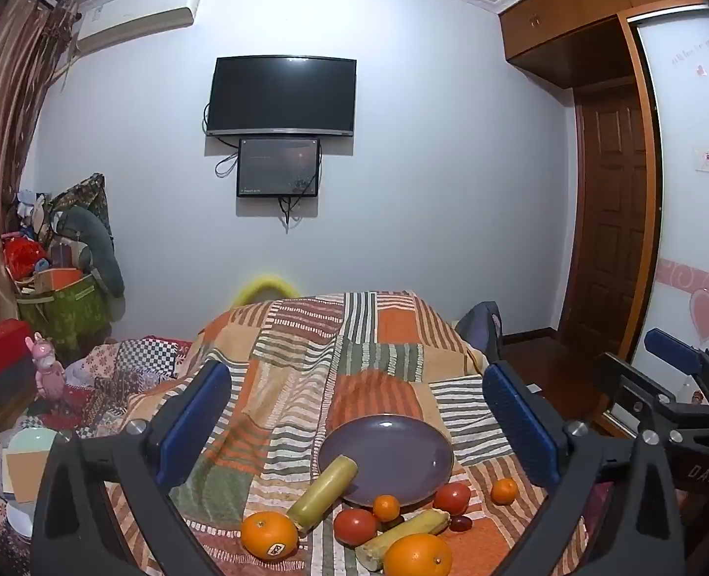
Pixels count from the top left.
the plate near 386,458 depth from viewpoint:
40.1 cm.
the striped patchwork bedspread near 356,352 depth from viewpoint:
70.6 cm.
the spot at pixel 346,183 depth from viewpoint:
147.4 cm.
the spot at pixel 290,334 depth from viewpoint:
71.9 cm.
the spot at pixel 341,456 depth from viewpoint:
34.0 cm.
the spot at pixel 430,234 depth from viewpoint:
164.7 cm.
